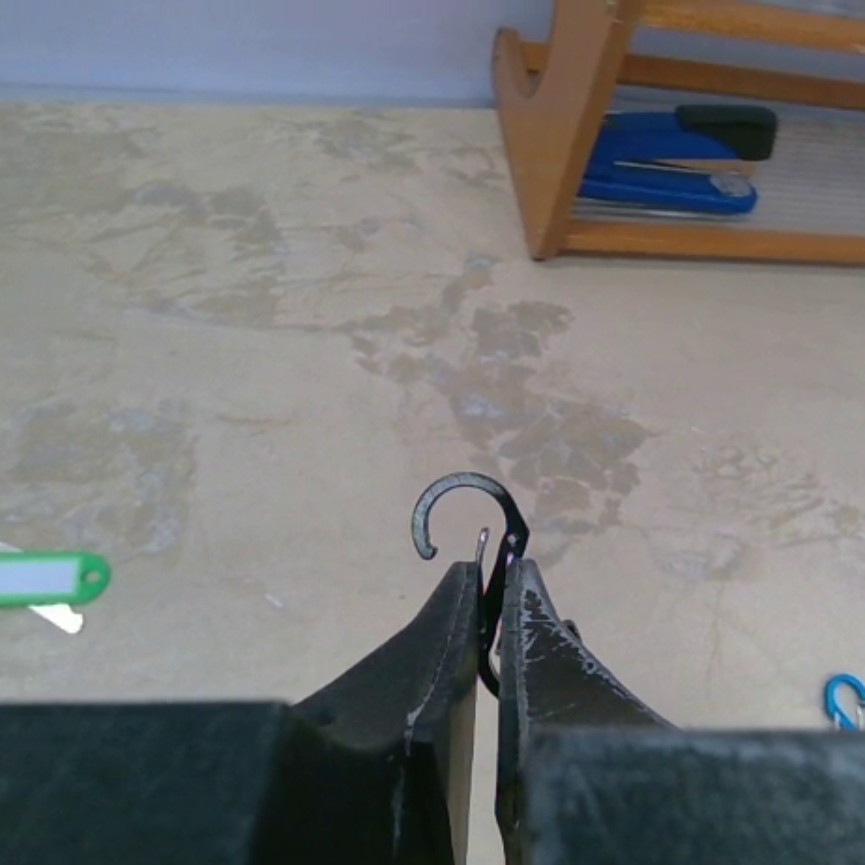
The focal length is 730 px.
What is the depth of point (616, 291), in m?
0.444
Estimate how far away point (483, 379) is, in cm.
39.0
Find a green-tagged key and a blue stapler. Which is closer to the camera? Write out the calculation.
Green-tagged key: at (4, 579), depth ≈ 28.6 cm
Blue stapler: at (641, 148), depth ≈ 45.0 cm
Comparison: 28.6 < 45.0
Answer: green-tagged key
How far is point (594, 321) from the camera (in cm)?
42.8
